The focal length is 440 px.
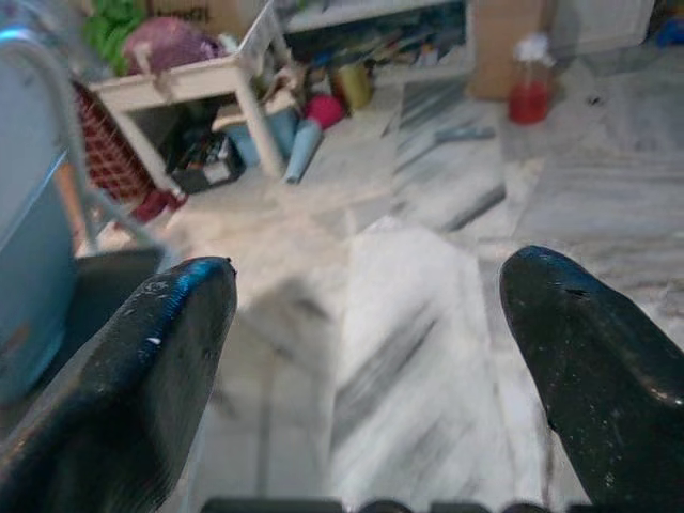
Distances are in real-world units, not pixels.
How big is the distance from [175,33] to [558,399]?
1.292m

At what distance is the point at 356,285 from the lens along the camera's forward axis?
1051 mm

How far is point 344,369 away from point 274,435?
18.9 centimetres

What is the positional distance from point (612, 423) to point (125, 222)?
30.30 inches

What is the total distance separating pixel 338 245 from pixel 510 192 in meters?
0.470

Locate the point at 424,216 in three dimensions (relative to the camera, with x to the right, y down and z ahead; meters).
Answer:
(0.212, -0.104, 1.149)

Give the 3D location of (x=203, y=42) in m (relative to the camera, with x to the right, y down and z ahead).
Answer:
(-0.383, -0.582, 1.182)

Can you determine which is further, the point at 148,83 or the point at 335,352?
the point at 148,83

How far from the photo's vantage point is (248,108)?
1.261 meters

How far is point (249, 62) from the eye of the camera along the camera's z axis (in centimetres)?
122.2

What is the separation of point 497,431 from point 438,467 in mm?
123

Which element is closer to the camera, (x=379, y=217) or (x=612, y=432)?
(x=612, y=432)

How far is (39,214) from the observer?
523 millimetres

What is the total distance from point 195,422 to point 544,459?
804 mm

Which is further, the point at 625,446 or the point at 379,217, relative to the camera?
the point at 379,217

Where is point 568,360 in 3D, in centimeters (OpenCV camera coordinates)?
(3.9, 1.8, 7.6)

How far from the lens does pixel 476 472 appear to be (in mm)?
736

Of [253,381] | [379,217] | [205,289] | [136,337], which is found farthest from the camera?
[379,217]

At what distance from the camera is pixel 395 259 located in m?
1.076

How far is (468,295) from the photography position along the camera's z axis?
95.9 cm

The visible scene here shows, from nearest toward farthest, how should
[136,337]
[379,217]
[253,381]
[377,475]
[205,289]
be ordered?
[136,337]
[205,289]
[377,475]
[253,381]
[379,217]

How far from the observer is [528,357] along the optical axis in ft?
0.299

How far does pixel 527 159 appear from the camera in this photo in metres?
1.203
